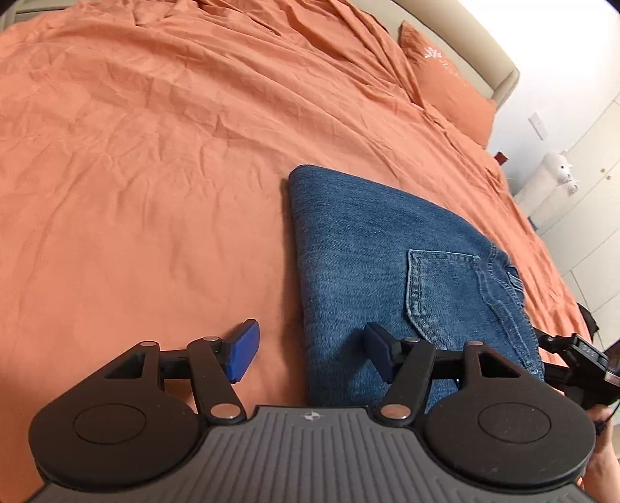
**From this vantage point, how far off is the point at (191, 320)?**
13 cm

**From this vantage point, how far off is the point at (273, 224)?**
19 cm

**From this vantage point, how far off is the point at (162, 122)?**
19 cm

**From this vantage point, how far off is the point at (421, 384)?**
7 cm

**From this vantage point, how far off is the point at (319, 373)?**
14 cm

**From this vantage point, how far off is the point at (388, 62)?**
74 cm

